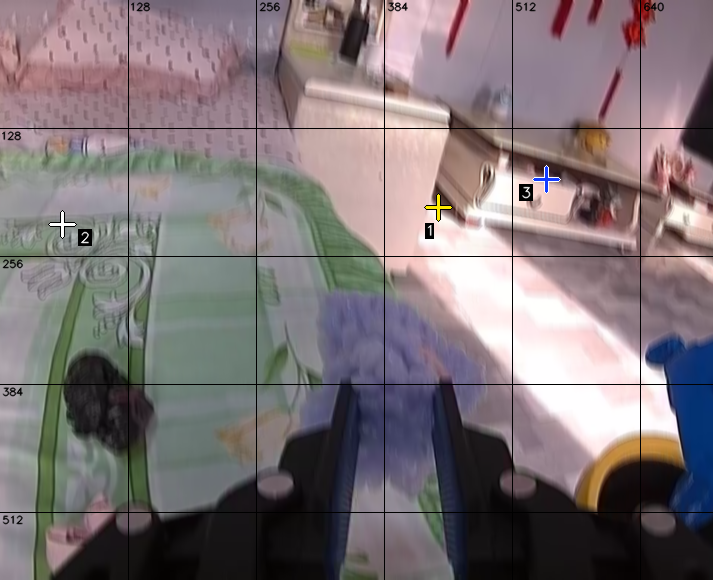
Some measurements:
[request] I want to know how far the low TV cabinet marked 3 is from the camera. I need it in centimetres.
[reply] 210.9
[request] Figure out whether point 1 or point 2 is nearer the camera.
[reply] point 2
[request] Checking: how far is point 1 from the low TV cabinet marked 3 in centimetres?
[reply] 56.0
